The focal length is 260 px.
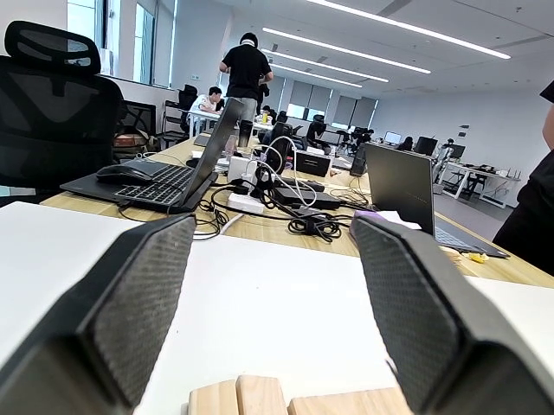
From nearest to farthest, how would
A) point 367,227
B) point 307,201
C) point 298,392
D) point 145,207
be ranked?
point 367,227, point 298,392, point 145,207, point 307,201

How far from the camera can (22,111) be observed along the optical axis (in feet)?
3.358

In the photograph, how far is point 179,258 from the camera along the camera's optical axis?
0.289ft

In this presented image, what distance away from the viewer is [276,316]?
1.141 ft

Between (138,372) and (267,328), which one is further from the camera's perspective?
(267,328)

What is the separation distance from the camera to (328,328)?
0.347m

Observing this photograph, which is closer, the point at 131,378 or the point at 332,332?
the point at 131,378

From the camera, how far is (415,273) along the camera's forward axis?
0.062 metres

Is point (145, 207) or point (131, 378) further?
point (145, 207)

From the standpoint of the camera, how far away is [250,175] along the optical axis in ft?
2.482

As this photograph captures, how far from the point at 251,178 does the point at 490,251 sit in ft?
2.518

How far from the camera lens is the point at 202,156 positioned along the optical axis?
0.560 m

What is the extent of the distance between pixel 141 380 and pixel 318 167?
1334 millimetres

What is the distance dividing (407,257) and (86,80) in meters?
1.468

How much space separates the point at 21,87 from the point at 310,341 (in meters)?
1.406

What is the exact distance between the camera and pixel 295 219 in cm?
66.2

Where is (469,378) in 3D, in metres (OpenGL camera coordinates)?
(0.036, -0.031, -0.049)

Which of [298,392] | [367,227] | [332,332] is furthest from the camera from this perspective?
[332,332]

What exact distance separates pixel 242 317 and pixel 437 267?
12.11 inches

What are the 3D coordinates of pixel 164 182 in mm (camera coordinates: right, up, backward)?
(-297, 86, -700)

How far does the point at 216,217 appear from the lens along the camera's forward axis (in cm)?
59.7

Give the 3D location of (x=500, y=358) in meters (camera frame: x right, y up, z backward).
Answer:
(0.039, -0.025, -0.045)

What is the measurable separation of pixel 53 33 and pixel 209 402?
4.745 feet
